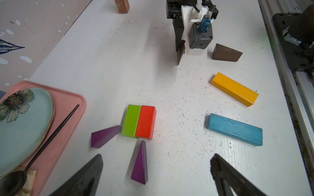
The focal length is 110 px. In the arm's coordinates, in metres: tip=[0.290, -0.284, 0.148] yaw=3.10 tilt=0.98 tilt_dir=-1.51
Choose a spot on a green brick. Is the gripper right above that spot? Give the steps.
Green brick: at (131, 120)
Going straight down, the gripper lands at: (166, 159)
Offset right in the image: about -0.067 m
Offset up in the image: about 0.065 m
Image right, in the arm's axes = (cos(yaw), sin(yaw)) = (cos(3.10), sin(3.10)) = (-0.999, 0.042)
Image up, in the arm's axes = (-sin(yaw), cos(yaw)) = (-0.042, -0.999)
Move = offset right * image right + offset up * image up = -0.067 * (-0.999, 0.042) + 0.065 * (-0.042, -0.999) = (0.064, -0.068) m
New position = tip + move = (0.290, -0.284) + (0.064, -0.068) = (0.354, -0.352) m
Distance to move = sqrt(0.064^2 + (-0.068)^2) = 0.093 m
Lined up (within 0.02 m)? 0.093 >= 0.02, so no
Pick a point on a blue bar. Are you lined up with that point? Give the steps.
Blue bar: at (235, 130)
Going straight down, the gripper lands at: (166, 159)
Offset right in the image: about 0.131 m
Offset up in the image: about 0.045 m
Image right, in the arm's axes = (cos(yaw), sin(yaw)) = (cos(3.10), sin(3.10)) = (-0.999, 0.042)
Image up, in the arm's axes = (-sin(yaw), cos(yaw)) = (-0.042, -0.999)
Move = offset right * image right + offset up * image up = 0.131 * (-0.999, 0.042) + 0.045 * (-0.042, -0.999) = (-0.133, -0.039) m
New position = tip + move = (0.290, -0.284) + (-0.133, -0.039) = (0.157, -0.323) m
Distance to move = sqrt((-0.133)^2 + (-0.039)^2) = 0.139 m
Lined up (within 0.02 m)? 0.139 >= 0.02, so no
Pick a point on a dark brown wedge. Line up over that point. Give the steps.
Dark brown wedge: at (180, 54)
Going straight down, the gripper lands at: (166, 159)
Offset right in the image: about 0.049 m
Offset up in the image: about 0.229 m
Image right, in the arm's axes = (cos(yaw), sin(yaw)) = (cos(3.10), sin(3.10)) = (-0.999, 0.042)
Image up, in the arm's axes = (-sin(yaw), cos(yaw)) = (-0.042, -0.999)
Move = offset right * image right + offset up * image up = 0.049 * (-0.999, 0.042) + 0.229 * (-0.042, -0.999) = (-0.059, -0.227) m
New position = tip + move = (0.290, -0.284) + (-0.059, -0.227) = (0.231, -0.511) m
Distance to move = sqrt((-0.059)^2 + (-0.227)^2) = 0.235 m
Lined up already (within 0.02 m)? 0.235 >= 0.02, so no
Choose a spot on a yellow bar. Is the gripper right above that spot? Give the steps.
Yellow bar: at (235, 89)
Going straight down, the gripper lands at: (166, 159)
Offset right in the image: about 0.157 m
Offset up in the image: about 0.127 m
Image right, in the arm's axes = (cos(yaw), sin(yaw)) = (cos(3.10), sin(3.10)) = (-0.999, 0.042)
Image up, in the arm's axes = (-sin(yaw), cos(yaw)) = (-0.042, -0.999)
Move = offset right * image right + offset up * image up = 0.157 * (-0.999, 0.042) + 0.127 * (-0.042, -0.999) = (-0.162, -0.120) m
New position = tip + move = (0.290, -0.284) + (-0.162, -0.120) = (0.128, -0.404) m
Distance to move = sqrt((-0.162)^2 + (-0.120)^2) = 0.202 m
Lined up (within 0.02 m)? 0.202 >= 0.02, so no
